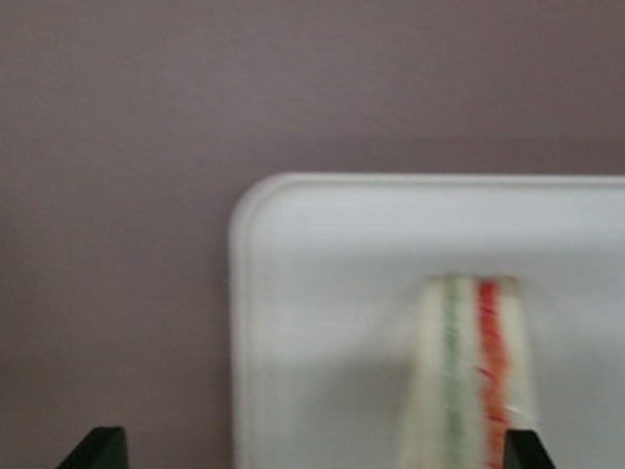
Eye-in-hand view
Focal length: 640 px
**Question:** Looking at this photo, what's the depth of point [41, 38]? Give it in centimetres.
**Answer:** 34.3 centimetres

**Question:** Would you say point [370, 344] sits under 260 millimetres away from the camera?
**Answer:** no

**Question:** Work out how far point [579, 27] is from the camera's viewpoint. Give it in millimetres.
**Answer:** 318 millimetres

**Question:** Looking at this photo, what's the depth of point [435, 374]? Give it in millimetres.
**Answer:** 312 millimetres

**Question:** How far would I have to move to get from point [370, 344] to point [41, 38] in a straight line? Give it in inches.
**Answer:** 9.3 inches

